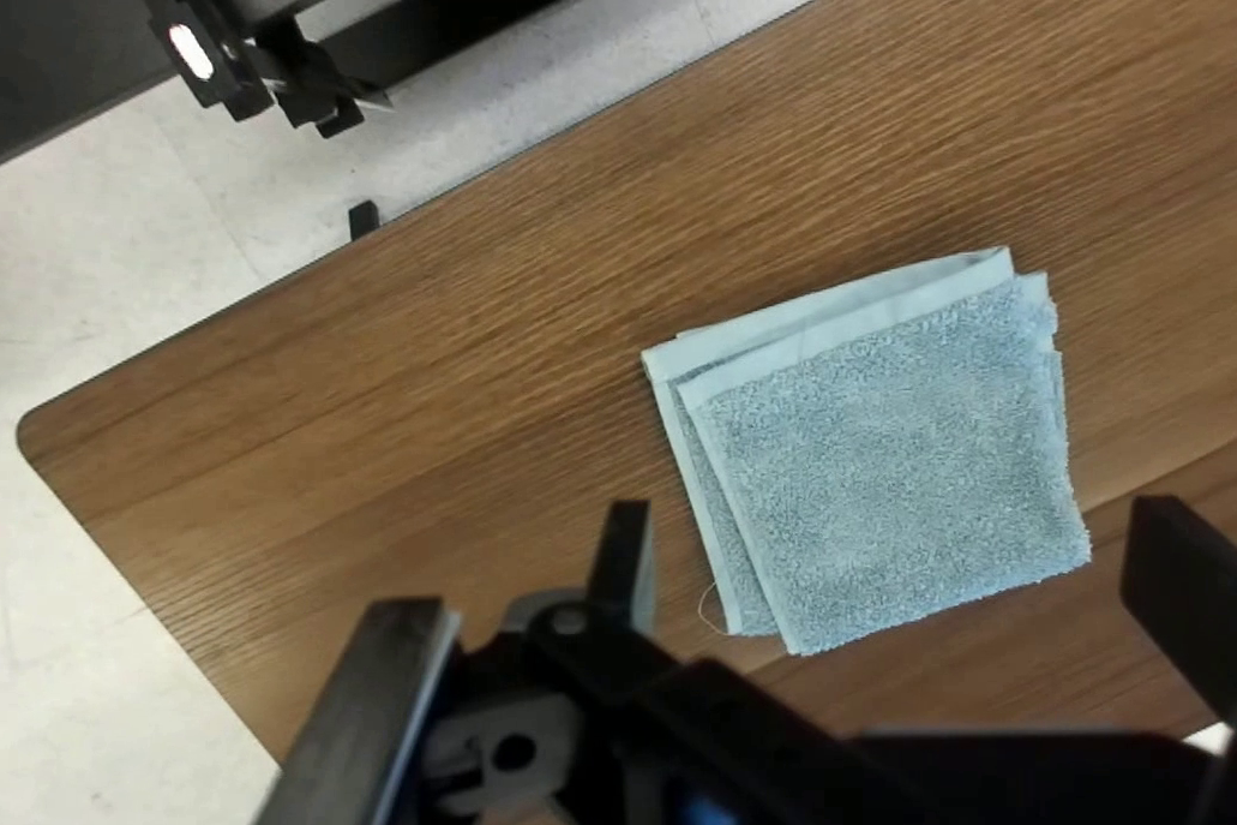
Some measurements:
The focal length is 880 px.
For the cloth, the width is 0.188 meters.
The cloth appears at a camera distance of 0.427 meters.
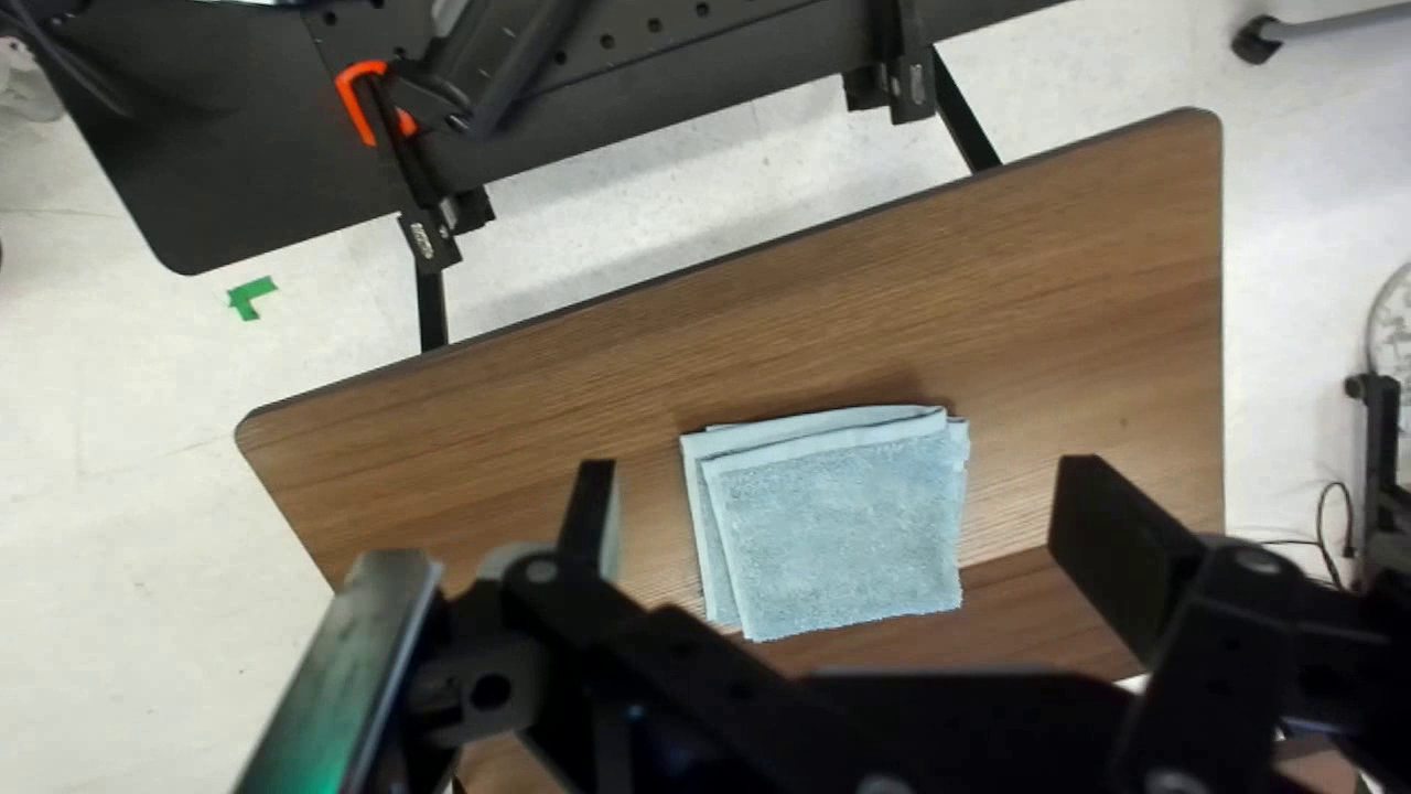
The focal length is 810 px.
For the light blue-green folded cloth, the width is 0.188 meters.
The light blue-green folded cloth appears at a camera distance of 0.564 meters.
